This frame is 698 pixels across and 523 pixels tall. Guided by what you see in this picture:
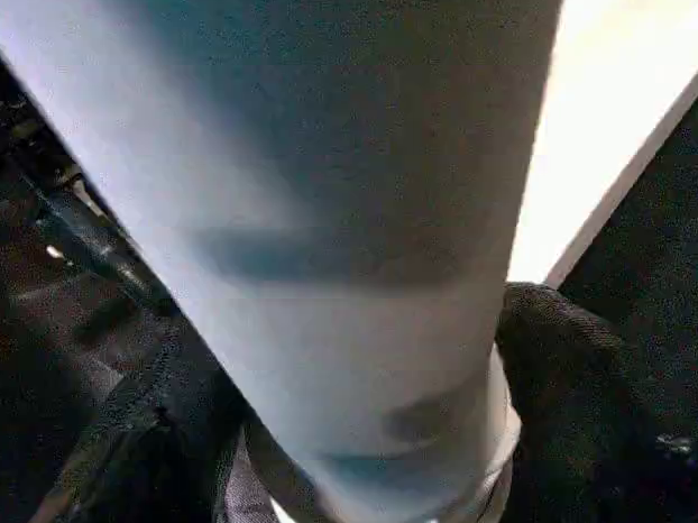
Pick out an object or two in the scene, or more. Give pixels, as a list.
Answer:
- white tube leg (350, 217)

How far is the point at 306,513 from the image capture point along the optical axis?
8.3 cm

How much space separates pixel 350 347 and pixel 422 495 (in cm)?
4.5

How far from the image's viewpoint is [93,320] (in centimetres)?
20.6

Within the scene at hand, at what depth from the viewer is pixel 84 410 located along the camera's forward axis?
17.6 cm

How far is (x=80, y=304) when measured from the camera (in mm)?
214

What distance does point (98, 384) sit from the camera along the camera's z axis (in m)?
0.183

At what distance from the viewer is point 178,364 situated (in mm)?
72

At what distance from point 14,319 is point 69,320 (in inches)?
1.14

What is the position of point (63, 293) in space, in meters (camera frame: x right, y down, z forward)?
(-0.143, 0.016, 0.220)

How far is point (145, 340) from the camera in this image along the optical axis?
0.194 m

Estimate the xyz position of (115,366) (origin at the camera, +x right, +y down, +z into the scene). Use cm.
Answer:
(-10.0, 4.5, 18.7)

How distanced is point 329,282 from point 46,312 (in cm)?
22.1

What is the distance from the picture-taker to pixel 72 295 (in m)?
0.218
